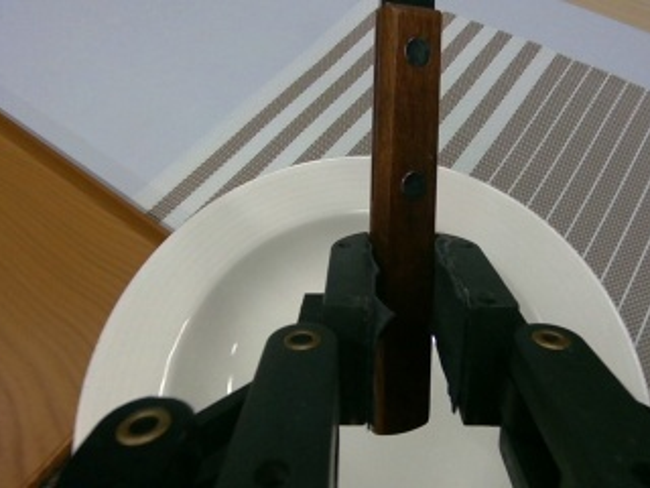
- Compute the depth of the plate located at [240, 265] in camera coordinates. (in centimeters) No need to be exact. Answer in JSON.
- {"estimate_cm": 20}
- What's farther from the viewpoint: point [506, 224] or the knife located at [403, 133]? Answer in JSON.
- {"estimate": "point [506, 224]"}
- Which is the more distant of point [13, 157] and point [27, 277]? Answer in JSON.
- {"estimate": "point [13, 157]"}
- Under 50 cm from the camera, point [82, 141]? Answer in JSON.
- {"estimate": true}
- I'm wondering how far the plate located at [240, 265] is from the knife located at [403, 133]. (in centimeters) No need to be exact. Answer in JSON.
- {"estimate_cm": 13}
